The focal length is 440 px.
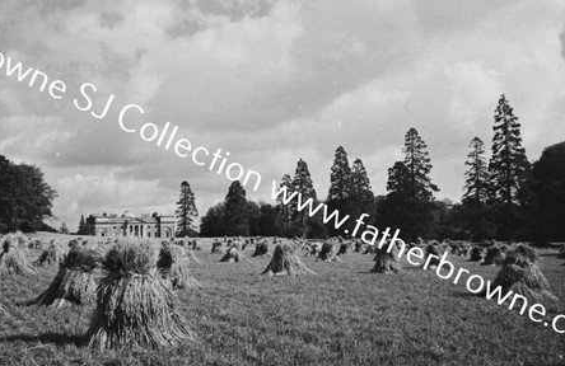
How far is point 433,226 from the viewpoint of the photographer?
7419 cm

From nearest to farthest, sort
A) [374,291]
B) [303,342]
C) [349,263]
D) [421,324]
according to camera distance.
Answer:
[303,342] < [421,324] < [374,291] < [349,263]

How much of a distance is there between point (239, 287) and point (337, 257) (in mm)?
20450

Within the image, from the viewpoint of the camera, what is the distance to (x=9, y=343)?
868cm

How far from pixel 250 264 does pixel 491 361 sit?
919 inches

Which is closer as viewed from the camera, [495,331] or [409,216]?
[495,331]

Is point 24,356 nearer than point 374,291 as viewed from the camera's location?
Yes

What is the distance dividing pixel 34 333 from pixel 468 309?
11581mm

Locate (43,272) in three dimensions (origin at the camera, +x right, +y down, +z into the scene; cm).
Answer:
(-1251, 470, 2267)

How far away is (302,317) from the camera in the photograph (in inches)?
471

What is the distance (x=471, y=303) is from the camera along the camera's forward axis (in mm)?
14564

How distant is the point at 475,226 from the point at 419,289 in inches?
2231

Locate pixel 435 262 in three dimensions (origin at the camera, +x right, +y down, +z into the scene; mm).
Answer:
(10684, 5565, 31993)

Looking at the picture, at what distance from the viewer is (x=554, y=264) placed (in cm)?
2962

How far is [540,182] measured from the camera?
213ft

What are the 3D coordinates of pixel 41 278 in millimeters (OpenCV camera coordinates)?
(-11151, 4442, 19990)

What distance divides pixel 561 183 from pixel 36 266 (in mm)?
63940

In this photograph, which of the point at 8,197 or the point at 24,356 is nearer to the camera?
the point at 24,356

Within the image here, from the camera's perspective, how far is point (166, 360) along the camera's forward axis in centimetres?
765

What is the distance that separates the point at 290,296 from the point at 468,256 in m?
30.4

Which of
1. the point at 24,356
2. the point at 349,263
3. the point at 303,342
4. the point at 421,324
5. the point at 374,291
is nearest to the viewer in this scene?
the point at 24,356

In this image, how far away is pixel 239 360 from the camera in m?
7.74

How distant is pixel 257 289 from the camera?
17869 mm
